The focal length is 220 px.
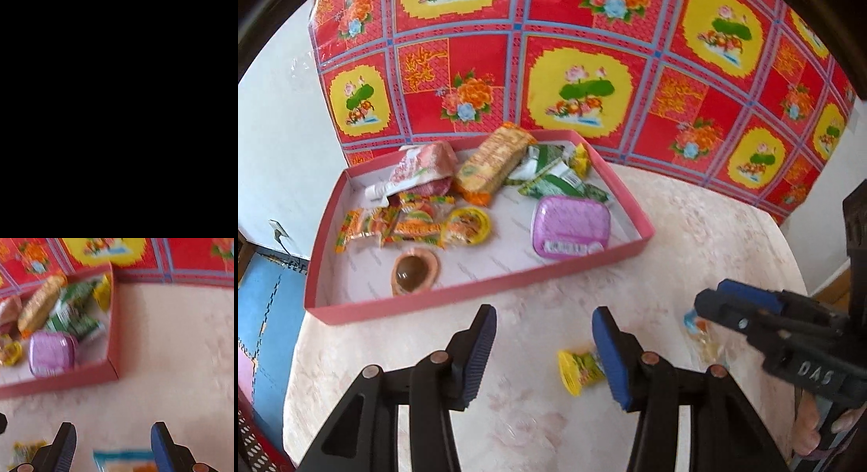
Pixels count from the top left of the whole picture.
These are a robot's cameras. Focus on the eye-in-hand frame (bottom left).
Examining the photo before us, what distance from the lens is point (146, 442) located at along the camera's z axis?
15.2 centimetres

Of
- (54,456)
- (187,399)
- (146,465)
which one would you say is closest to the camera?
(54,456)

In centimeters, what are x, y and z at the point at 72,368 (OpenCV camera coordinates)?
(-4.0, 1.2, 19.1)

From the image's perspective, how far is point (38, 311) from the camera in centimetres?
26.5

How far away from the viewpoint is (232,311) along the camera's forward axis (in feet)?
0.66

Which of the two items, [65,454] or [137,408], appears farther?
[137,408]

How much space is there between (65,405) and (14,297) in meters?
0.20

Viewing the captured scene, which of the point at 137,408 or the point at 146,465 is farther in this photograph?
the point at 137,408

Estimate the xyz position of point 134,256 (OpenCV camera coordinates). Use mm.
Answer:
(21, -124, 251)

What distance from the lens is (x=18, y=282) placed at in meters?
0.37

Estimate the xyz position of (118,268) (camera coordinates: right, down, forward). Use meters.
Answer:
(0.002, -0.116, 0.276)

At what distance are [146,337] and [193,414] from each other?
3.58 inches

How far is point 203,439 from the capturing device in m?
0.14

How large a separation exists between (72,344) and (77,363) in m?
0.03

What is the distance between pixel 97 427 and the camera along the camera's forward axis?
171 millimetres

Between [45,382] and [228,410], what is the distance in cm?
15.7

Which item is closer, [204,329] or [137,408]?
[137,408]

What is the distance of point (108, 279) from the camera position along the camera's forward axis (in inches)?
9.81

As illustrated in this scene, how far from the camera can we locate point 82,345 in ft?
0.77

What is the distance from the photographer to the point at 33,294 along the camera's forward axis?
11.17 inches

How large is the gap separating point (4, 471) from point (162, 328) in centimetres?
21.4

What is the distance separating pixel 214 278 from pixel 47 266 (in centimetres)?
24.6

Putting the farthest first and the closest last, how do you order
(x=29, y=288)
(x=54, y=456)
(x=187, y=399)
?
(x=29, y=288) → (x=187, y=399) → (x=54, y=456)
